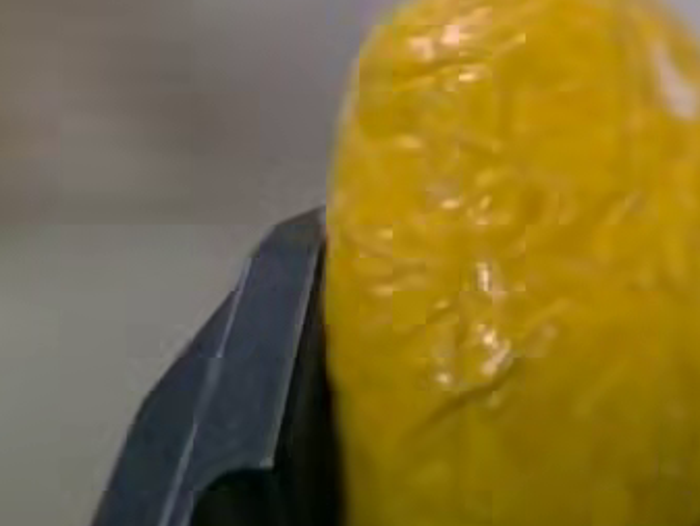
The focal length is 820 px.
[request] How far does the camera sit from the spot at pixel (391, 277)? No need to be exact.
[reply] 64 mm or so.
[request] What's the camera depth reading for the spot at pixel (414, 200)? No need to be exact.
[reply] Depth: 64 mm.
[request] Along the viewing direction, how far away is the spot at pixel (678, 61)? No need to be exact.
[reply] Estimated at 68 mm.
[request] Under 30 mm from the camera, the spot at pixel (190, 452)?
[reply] no
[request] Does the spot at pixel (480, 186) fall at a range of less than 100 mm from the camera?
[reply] yes
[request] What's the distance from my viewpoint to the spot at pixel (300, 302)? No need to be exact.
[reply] Its depth is about 69 mm.
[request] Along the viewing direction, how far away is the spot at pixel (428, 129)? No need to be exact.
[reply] Estimated at 65 mm.
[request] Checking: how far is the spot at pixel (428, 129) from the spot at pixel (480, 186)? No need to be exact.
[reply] About 7 mm apart.
